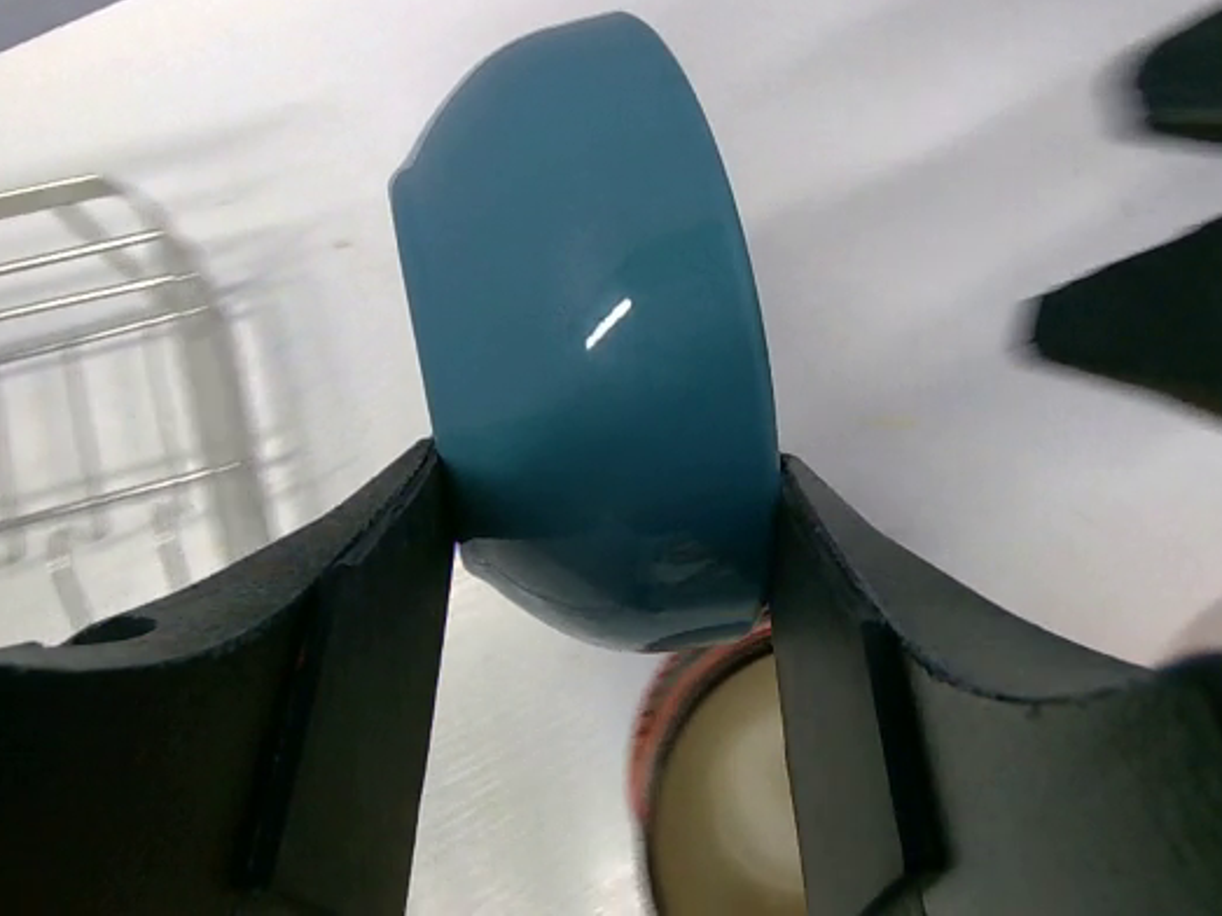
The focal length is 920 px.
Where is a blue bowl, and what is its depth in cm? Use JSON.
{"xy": [573, 248], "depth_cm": 12.0}
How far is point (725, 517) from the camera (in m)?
0.126
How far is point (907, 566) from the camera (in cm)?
9.6
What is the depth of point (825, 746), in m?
0.096
